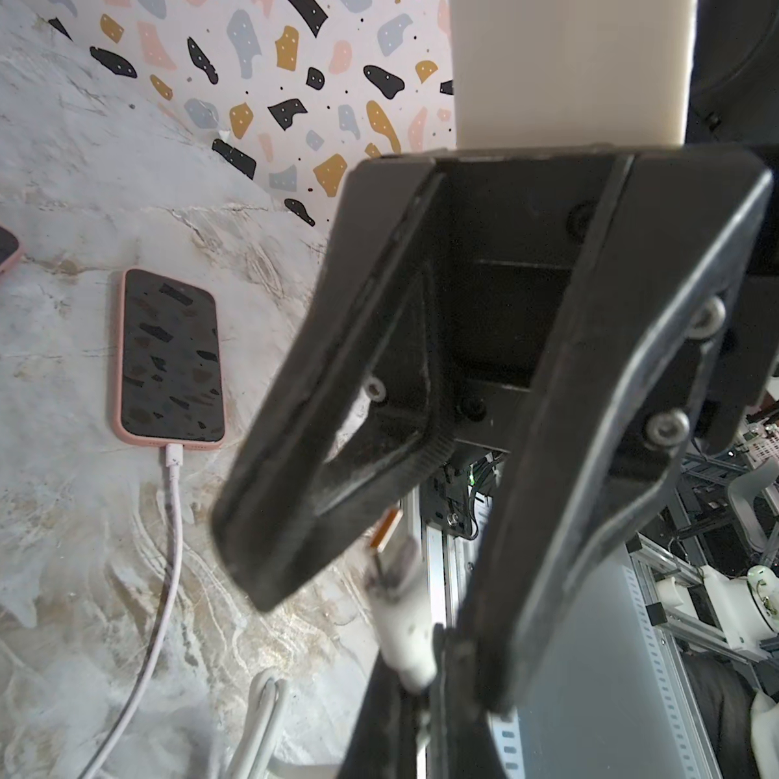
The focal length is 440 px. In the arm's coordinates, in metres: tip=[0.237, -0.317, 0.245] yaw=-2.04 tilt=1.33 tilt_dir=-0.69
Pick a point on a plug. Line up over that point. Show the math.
Plug: pixel (406, 621)
Spot straight below the gripper: (125, 774)
Error right in the picture: about -0.025 m, after correcting for the viewing angle (in raw pixels, the point is right of the landing spot)
Error up in the picture: about -0.006 m, after correcting for the viewing angle (in raw pixels, the point is above the landing spot)
Picture right, in the arm's axes = (cos(yaw), sin(yaw)) = (cos(-2.04), sin(-2.04)) = (-0.452, -0.892)
Picture up, in the arm's axes = (-sin(yaw), cos(yaw)) = (0.892, -0.452)
Move = error right * picture right + error up * picture up = -0.025 * (-0.452, -0.892) + (-0.006) * (0.892, -0.452) = (0.006, 0.025) m
Goal = tip + move = (0.237, -0.317) + (0.006, 0.025) = (0.243, -0.292) m
Length of the move = sqrt(0.006^2 + 0.025^2) = 0.026 m
Lined up before the move (within 0.02 m)? 0.026 >= 0.02, so no
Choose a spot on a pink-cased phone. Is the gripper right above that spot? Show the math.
Pink-cased phone: pixel (172, 359)
Spot straight below the gripper: (125, 774)
Error right in the picture: about -0.072 m, after correcting for the viewing angle (in raw pixels, the point is right of the landing spot)
Error up in the picture: about 0.235 m
Picture right, in the arm's axes = (cos(yaw), sin(yaw)) = (cos(-2.04), sin(-2.04)) = (-0.452, -0.892)
Picture up, in the arm's axes = (-sin(yaw), cos(yaw)) = (0.892, -0.452)
Move = error right * picture right + error up * picture up = -0.072 * (-0.452, -0.892) + 0.235 * (0.892, -0.452) = (0.242, -0.042) m
Goal = tip + move = (0.237, -0.317) + (0.242, -0.042) = (0.479, -0.359) m
Length of the move = sqrt(0.242^2 + (-0.042)^2) = 0.246 m
Lined up (within 0.02 m)? 0.246 >= 0.02, so no
